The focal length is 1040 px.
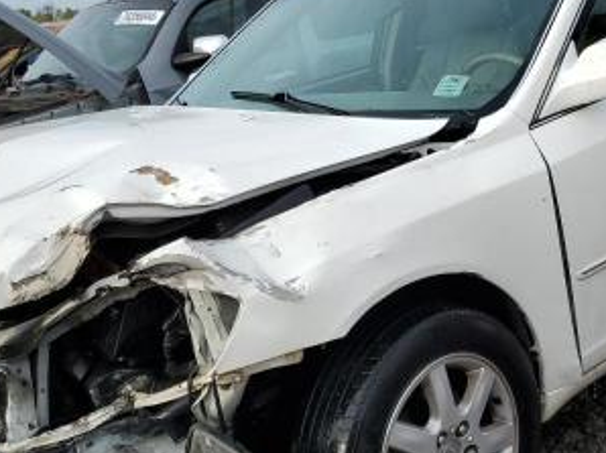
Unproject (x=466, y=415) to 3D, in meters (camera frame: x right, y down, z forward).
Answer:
(0.41, 0.48, 2.59)

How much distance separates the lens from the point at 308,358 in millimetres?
2517

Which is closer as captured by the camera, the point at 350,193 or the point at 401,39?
the point at 350,193

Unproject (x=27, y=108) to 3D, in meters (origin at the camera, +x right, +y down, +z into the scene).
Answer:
(-1.34, -0.58, 5.36)

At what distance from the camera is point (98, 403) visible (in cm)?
248

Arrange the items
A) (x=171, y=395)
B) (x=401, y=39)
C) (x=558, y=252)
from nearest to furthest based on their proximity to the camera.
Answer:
(x=171, y=395) < (x=558, y=252) < (x=401, y=39)

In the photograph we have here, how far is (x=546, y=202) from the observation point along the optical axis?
275 centimetres

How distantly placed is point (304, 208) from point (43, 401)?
737 mm

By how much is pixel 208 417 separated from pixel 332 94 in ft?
4.37

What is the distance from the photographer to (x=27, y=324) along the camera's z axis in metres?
2.44

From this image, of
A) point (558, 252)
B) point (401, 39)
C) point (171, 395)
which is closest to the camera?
point (171, 395)

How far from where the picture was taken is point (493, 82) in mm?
2977

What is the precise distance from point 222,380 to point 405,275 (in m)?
0.50

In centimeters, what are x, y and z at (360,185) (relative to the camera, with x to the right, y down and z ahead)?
(14, -10, 253)

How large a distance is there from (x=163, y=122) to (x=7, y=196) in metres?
0.66

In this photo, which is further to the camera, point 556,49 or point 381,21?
point 381,21

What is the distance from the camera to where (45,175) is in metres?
2.71

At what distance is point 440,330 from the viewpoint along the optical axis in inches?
98.7

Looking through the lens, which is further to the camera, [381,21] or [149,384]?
[381,21]

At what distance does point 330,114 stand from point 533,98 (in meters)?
0.62

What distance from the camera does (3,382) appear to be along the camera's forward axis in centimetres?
247

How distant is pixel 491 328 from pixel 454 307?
11 cm

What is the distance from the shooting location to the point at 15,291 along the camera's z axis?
2.38 metres
